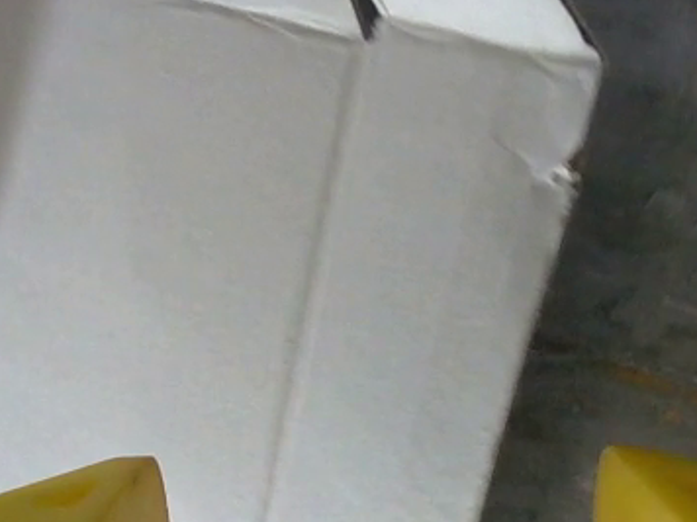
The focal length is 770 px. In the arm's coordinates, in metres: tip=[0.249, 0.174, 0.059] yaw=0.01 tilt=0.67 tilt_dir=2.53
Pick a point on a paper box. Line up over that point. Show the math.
Paper box: at (167, 155)
Going straight down, the gripper lands at: (519, 389)
Offset right in the image ≈ -0.069 m
Offset up in the image ≈ 0.042 m
Image right, in the arm's axes = (cos(yaw), sin(yaw)) = (cos(0.01), sin(0.01)) = (1.000, 0.010)
Image up, in the arm's axes = (-sin(yaw), cos(yaw)) = (-0.010, 1.000)
Move = offset right × image right + offset up × image up = -0.069 × (1.000, 0.010) + 0.042 × (-0.010, 1.000) = (-0.069, 0.041) m
Target = tip + move = (0.249, 0.174) + (-0.069, 0.041) = (0.180, 0.215) m
Length of the move = √((-0.069)² + 0.041²) = 0.080 m
Lined up before the move (within 0.02 m)? 0.080 ≥ 0.02, so no
